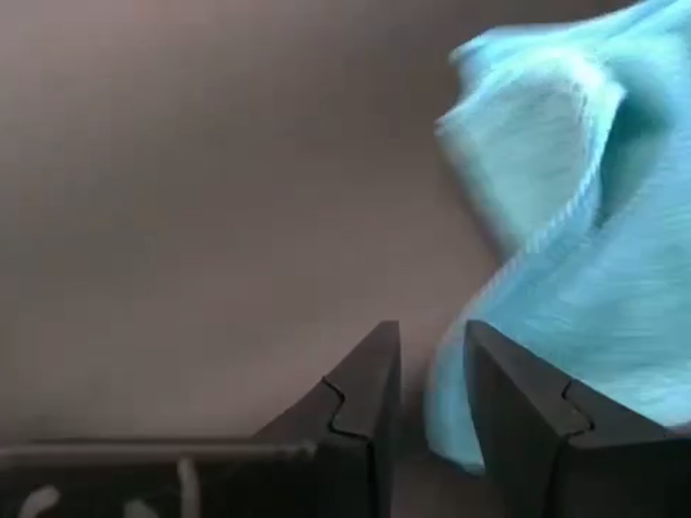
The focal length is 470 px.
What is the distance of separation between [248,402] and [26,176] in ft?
0.472

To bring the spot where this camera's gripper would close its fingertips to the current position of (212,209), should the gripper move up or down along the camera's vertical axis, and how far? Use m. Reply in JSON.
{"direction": "up", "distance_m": 0.041}

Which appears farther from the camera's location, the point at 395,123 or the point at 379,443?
the point at 395,123

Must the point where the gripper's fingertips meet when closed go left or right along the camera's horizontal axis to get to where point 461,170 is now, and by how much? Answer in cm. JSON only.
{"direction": "right", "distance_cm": 2.5}

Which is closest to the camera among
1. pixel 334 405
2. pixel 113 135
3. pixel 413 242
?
pixel 334 405

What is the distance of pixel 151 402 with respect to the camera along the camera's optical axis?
7.23 inches

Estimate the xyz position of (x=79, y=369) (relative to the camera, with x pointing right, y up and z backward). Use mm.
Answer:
(-104, -43, -193)

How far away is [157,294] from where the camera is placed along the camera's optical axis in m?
0.194

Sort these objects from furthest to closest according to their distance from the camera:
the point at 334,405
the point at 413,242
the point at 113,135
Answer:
the point at 113,135, the point at 413,242, the point at 334,405

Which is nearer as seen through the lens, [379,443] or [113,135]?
[379,443]

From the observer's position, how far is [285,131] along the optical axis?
20.1 cm

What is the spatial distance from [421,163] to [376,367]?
0.124 metres

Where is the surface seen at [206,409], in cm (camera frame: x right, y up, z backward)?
(-5.1, -5.6, -17.9)

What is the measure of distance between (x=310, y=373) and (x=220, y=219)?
2.87 inches

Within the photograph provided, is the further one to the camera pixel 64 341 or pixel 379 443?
pixel 64 341

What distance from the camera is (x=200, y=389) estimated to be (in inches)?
7.14

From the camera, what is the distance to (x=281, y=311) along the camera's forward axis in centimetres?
18.3

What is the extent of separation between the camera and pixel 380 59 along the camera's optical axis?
0.660ft

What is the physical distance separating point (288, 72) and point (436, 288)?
115mm

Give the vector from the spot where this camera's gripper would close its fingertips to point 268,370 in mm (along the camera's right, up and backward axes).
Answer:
(-49, -22, -70)

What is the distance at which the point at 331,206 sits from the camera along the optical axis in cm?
18.9

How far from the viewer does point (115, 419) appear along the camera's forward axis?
0.185 m

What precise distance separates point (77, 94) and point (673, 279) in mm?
259

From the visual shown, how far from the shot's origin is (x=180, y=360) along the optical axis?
18.6 centimetres

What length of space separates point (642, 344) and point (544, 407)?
11.0cm

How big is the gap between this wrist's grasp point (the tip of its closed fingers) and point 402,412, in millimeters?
67

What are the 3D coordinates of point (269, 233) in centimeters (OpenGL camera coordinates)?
(-3.0, 1.0, -19.1)
